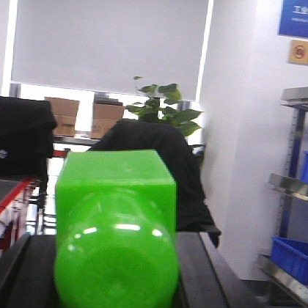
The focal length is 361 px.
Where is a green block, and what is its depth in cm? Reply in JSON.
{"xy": [117, 192], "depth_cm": 9.3}
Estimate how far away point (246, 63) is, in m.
2.224
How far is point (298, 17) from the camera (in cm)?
216.1
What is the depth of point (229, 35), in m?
2.493
